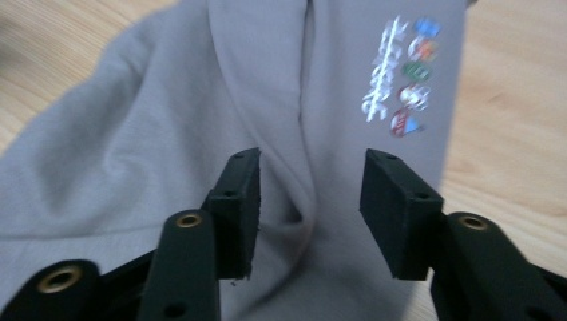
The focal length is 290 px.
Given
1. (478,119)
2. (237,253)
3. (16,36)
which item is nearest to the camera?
(237,253)

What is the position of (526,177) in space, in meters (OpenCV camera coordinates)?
(0.136, 0.010, 0.161)

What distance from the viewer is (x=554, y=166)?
16.4 cm

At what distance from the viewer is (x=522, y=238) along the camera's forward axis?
0.473 ft

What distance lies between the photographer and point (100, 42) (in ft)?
0.712

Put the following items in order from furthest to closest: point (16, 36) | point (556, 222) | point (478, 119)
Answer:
point (16, 36) > point (478, 119) > point (556, 222)

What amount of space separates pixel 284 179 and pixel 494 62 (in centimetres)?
18.0

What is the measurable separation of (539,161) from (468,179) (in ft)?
0.151

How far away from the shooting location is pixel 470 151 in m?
0.169

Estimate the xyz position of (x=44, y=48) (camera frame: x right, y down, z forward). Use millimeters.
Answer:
(-176, -82, 213)

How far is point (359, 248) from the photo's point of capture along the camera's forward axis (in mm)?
123

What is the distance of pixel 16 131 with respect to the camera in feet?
0.580

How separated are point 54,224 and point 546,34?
338mm

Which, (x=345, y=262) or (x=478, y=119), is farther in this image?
(x=478, y=119)

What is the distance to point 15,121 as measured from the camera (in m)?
0.181

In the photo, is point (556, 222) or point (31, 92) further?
point (31, 92)

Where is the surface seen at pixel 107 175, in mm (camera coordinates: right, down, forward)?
(-92, 8, 152)

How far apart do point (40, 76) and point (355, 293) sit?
24.0 centimetres

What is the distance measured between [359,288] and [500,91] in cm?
16.9

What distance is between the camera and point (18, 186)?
139mm

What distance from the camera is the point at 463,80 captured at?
19.7 centimetres

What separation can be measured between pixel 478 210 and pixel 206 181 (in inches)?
5.59

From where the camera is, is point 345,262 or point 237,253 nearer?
point 237,253
